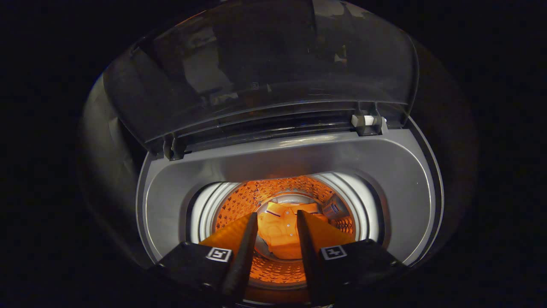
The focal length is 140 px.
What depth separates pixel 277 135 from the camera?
0.133 m

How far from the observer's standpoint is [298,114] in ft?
0.412

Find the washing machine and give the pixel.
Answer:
[384, 179]

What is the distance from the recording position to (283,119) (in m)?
0.130

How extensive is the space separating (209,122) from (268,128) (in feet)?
0.200

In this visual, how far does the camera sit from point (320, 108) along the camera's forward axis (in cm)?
11.7

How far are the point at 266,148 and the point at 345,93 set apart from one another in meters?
0.093

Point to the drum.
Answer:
(239, 201)

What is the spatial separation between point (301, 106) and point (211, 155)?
0.105 metres

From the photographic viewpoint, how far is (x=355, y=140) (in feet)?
0.385

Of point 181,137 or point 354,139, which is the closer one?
point 354,139

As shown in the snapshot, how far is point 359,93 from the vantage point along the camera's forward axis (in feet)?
0.318

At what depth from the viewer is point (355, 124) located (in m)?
0.122

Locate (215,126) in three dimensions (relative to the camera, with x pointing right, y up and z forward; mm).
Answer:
(-63, 38, 130)

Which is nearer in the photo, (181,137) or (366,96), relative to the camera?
(366,96)

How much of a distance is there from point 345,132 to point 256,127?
9.1 centimetres

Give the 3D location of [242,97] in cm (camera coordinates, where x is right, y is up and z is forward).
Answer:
(-2.9, 5.9, 10.3)

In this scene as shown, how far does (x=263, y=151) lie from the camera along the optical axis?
0.128 metres
